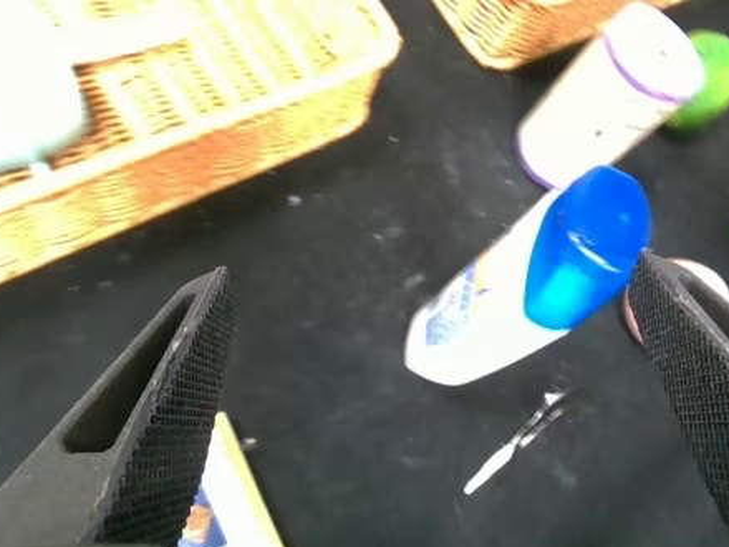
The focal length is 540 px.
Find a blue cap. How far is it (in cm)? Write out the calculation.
Location: (592, 239)
Edges: (547, 328), (623, 175)
Size in the image = √((623 - 547)² + (328 - 175)²) = 171 px
Physical size ≈ 6.0 cm
Distance = focal length · physical size / size in the image = 540 · 6.0 / 171 = 18.9 cm
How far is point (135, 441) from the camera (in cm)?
7.6
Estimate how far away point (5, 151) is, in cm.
24.7
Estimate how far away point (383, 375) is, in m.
0.311
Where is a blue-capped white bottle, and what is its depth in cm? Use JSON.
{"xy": [552, 271], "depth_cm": 18.5}
